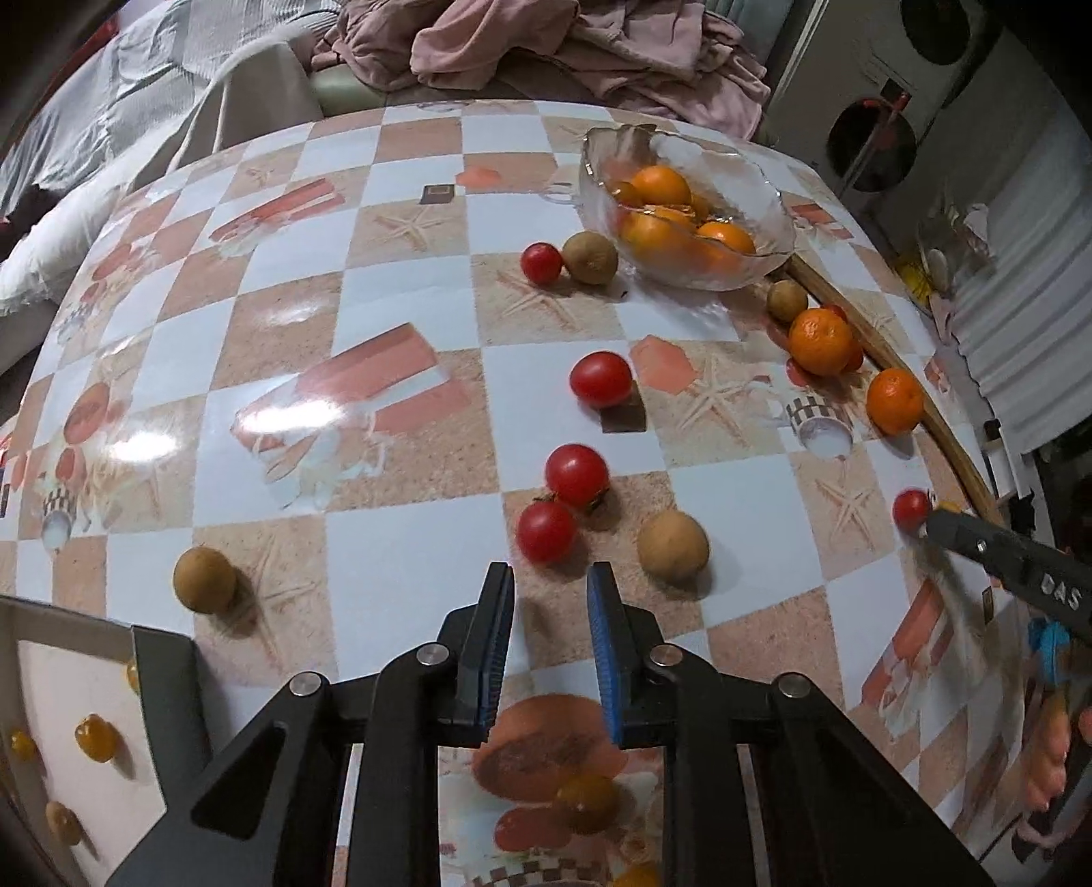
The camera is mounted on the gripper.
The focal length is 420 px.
**Question:** From the camera's view, is it untrue that the red cherry tomato at (600, 376) is not to the left of the brown fruit at (203, 571)?
**Answer:** No.

**Question:** If the red cherry tomato at (600, 376) and the brown fruit at (203, 571) got mixed up and traded places, where would the red cherry tomato at (600, 376) sit relative to the brown fruit at (203, 571) afterward, left or right?
**Answer:** Left.

